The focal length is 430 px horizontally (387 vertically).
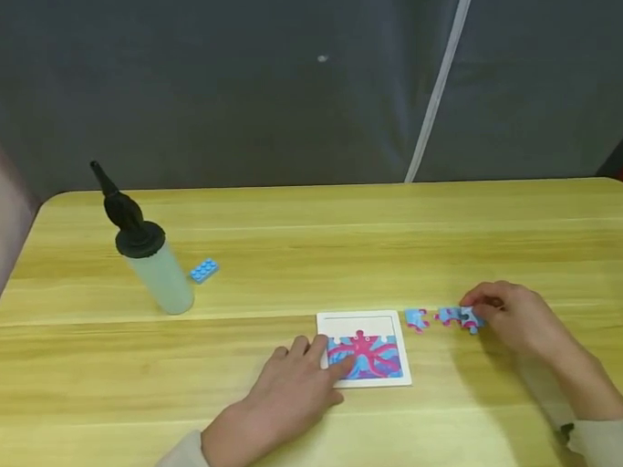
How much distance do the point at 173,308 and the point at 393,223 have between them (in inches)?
13.73

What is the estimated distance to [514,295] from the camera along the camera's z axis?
0.477 meters

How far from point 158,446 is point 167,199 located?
0.403 meters

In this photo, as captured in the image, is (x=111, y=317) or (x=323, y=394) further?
(x=111, y=317)

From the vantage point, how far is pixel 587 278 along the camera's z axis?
60.7 centimetres

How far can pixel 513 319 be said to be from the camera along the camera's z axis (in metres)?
0.465

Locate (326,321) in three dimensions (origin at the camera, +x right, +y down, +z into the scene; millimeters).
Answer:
(20, 130, 558)

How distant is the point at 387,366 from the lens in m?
0.517

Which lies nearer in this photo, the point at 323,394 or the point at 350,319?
the point at 323,394

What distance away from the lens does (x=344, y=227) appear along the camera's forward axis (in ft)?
2.131

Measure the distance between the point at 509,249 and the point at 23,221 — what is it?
2.465 feet

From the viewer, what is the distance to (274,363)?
448 mm

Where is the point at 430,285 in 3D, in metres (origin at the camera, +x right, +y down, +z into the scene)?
(0.165, 0.081, 0.591)

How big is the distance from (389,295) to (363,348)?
92 mm

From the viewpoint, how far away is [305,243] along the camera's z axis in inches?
24.83

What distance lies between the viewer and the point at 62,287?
583 mm

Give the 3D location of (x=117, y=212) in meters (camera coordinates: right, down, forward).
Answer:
(-0.181, -0.021, 0.396)

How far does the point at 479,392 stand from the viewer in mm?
498

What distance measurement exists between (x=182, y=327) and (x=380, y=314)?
264 millimetres

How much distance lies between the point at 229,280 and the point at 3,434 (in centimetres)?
31.8
